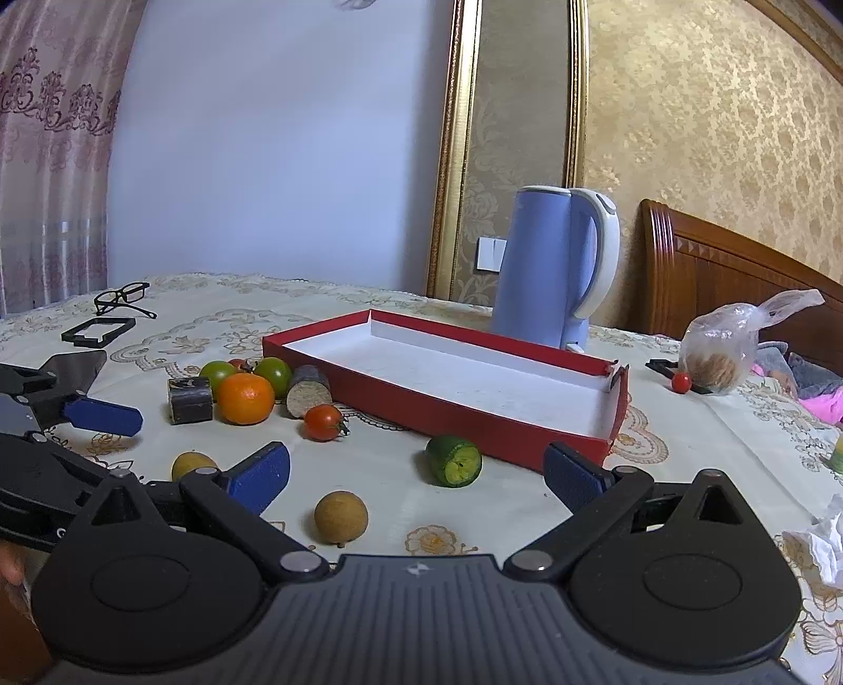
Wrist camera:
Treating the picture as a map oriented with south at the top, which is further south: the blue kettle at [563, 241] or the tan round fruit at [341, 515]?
The blue kettle.
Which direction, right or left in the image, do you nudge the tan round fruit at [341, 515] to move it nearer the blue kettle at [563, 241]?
Right.
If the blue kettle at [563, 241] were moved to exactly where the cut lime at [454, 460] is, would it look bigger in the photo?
Yes.
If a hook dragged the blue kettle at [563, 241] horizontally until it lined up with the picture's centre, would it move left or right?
Left.
